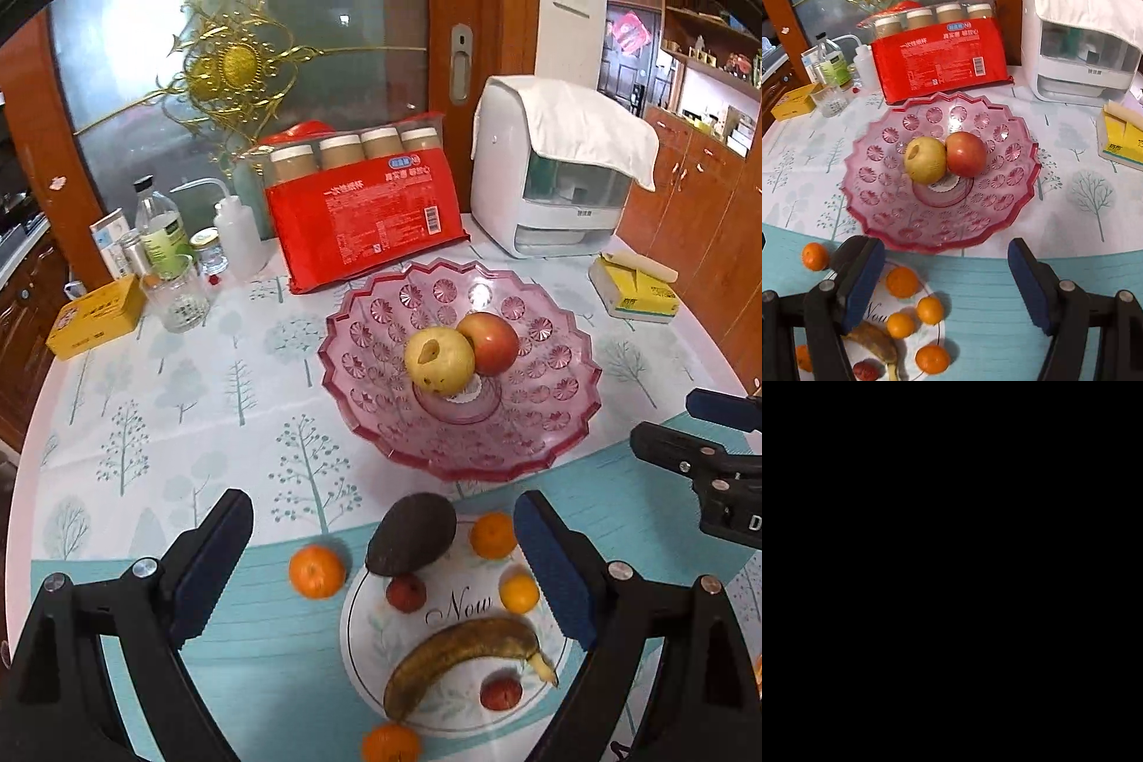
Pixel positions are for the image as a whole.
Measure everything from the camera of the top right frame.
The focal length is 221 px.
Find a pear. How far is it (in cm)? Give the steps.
Position in the image: (926, 160)
Endpoints: (925, 136), (925, 185)
Size in the image = 185 − 136 = 49 px
Real size ≈ 7.0 cm
Distance = focal length × real size ÷ size in the image = 221 × 7.0 ÷ 49 = 31.6 cm
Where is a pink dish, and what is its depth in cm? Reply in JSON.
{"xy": [1003, 209], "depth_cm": 25.4}
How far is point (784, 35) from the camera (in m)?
0.463
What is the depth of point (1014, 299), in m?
0.238
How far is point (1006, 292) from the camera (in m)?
0.245
